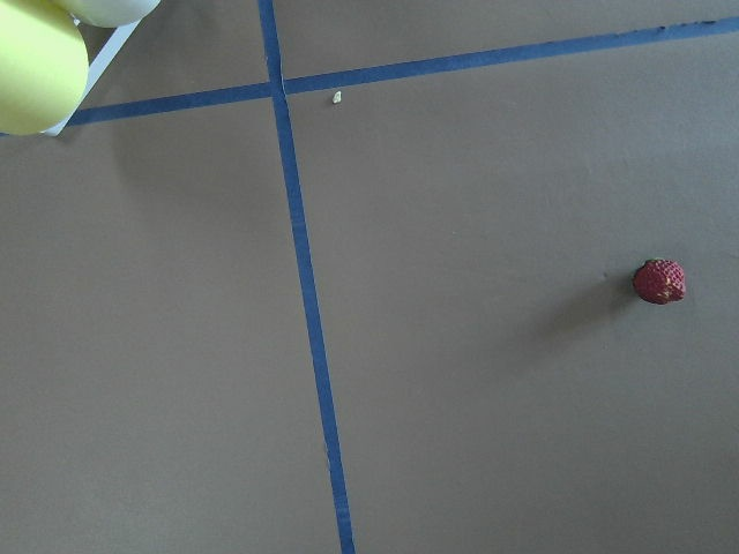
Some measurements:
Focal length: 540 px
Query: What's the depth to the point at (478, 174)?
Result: The point at (478, 174) is at a depth of 36.9 cm.
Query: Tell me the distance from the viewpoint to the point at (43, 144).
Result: The point at (43, 144) appears at a camera distance of 36.4 cm.
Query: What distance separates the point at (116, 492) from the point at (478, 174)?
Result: The direct distance between the point at (116, 492) and the point at (478, 174) works out to 34.1 cm.
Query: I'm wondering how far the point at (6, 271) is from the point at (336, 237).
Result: The segment joining the point at (336, 237) and the point at (6, 271) has a length of 23.0 cm.
